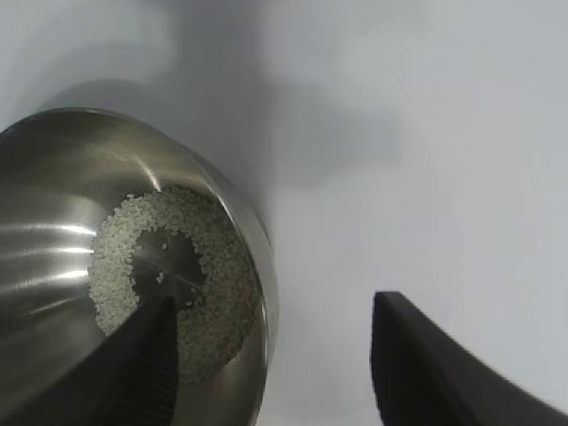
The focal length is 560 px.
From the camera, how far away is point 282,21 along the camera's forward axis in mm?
331

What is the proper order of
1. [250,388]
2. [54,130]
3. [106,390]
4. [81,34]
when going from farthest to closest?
[81,34] > [250,388] > [54,130] > [106,390]

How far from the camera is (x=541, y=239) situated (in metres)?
0.297

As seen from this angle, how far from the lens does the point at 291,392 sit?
340mm

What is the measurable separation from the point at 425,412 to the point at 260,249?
200 mm

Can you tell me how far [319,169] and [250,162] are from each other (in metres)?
0.043

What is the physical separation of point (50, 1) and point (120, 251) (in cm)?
18.0

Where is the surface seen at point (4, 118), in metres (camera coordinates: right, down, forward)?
(-0.198, -0.067, 0.392)

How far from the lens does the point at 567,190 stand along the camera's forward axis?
29.2 cm

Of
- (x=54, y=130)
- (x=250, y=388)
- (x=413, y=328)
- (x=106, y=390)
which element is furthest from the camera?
(x=250, y=388)

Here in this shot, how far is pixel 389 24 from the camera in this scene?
1.028 feet

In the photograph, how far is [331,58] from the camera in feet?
1.061

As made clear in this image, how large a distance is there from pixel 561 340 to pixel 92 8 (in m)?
0.344

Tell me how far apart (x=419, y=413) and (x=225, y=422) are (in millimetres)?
235

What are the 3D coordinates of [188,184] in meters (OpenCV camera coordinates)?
(-0.059, -0.018, 0.344)

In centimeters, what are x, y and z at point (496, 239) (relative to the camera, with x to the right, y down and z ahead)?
(11.2, 1.4, 30.3)

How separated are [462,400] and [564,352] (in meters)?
0.251

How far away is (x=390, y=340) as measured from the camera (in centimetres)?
10.7

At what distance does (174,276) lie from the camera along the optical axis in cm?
35.3

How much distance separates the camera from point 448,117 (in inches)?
12.08

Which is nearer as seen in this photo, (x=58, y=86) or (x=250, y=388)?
(x=250, y=388)

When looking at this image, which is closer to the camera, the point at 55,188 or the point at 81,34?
the point at 55,188

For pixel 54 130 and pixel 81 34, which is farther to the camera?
pixel 81 34
